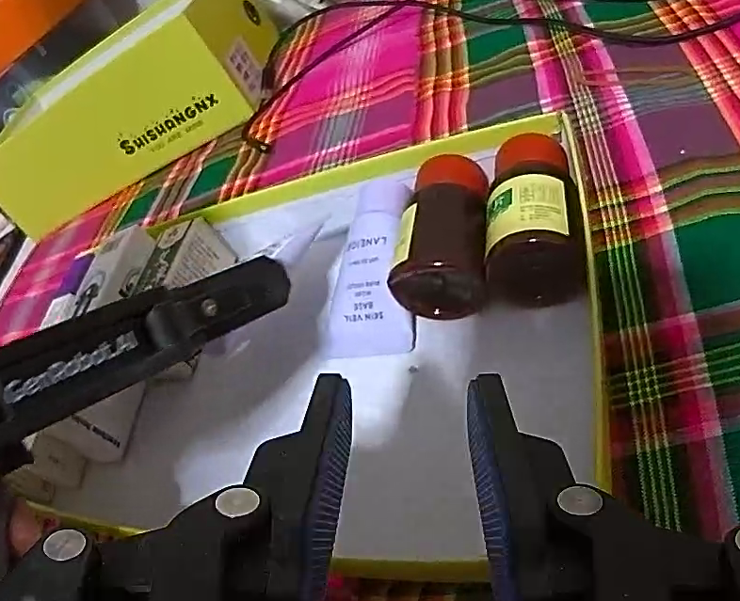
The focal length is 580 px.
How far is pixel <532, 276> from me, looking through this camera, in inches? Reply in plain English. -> It's about 6.9 inches away.
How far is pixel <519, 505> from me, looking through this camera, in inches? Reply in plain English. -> It's about 3.3 inches away.
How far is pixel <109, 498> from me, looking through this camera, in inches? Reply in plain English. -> It's about 9.1 inches away.
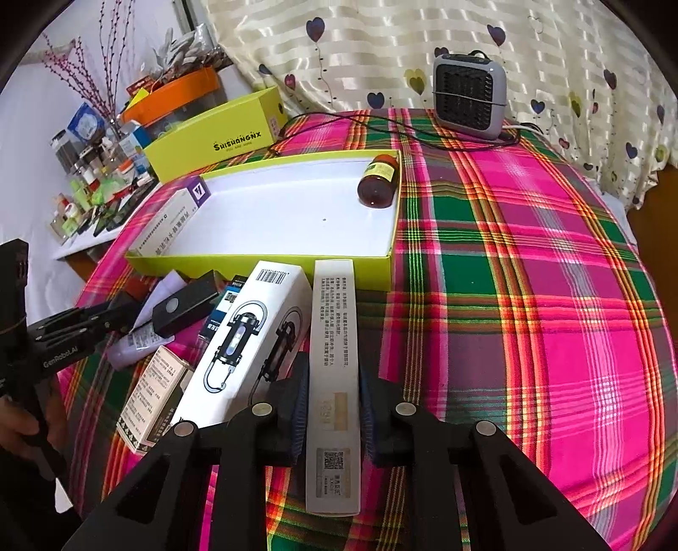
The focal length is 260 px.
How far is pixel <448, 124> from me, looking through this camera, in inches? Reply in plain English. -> It's about 13.0 inches away.
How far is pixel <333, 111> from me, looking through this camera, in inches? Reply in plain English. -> It's about 18.9 inches away.
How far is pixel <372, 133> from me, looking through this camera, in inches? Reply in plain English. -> It's about 14.0 inches away.
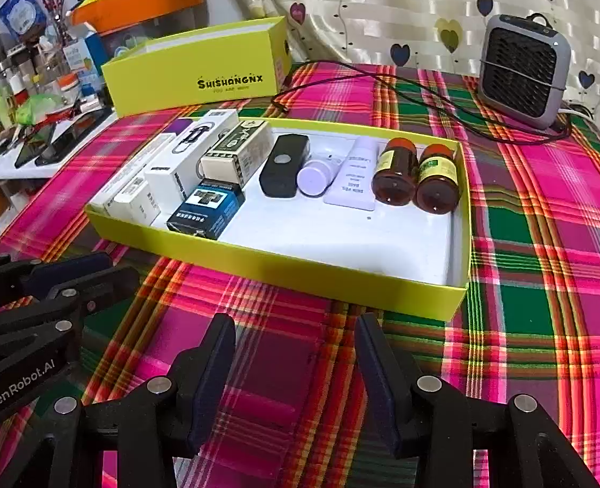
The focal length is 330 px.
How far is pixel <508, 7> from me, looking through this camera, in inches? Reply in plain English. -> It's about 16.5 inches away.
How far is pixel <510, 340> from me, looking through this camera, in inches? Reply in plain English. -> It's about 6.3 inches away.
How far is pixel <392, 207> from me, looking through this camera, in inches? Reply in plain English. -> It's about 9.4 inches away.
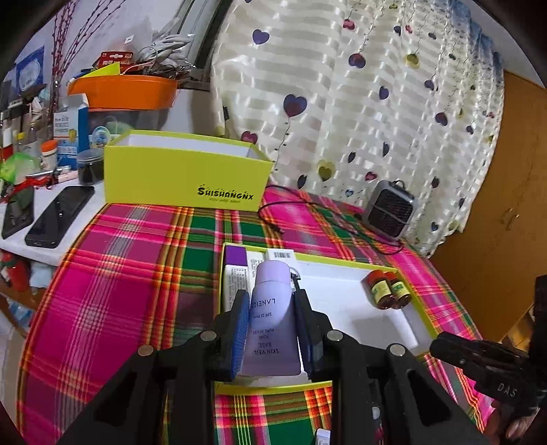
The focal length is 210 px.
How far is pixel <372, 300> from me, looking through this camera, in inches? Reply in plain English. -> It's about 10.6 inches away.
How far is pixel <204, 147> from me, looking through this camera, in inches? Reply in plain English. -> It's about 15.6 inches away.
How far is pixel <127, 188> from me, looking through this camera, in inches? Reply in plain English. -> It's about 10.4 inches away.
